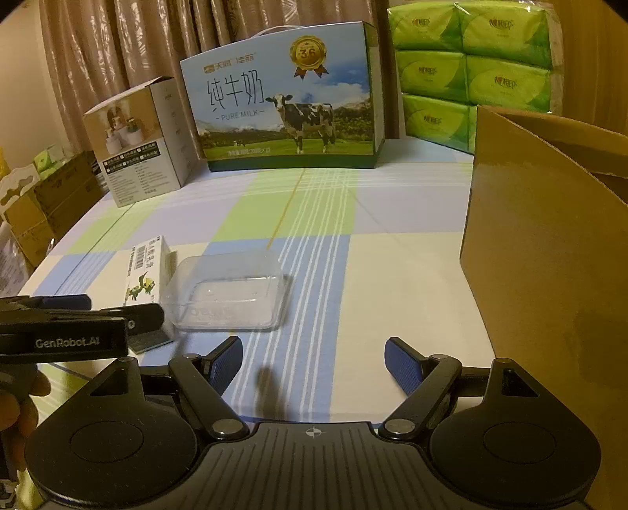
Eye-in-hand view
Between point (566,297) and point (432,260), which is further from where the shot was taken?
My answer is point (432,260).
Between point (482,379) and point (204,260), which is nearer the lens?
Point (482,379) sits closer.
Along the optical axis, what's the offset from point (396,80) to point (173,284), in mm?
Just about -172mm.
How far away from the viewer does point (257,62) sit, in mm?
Looks like 307mm.
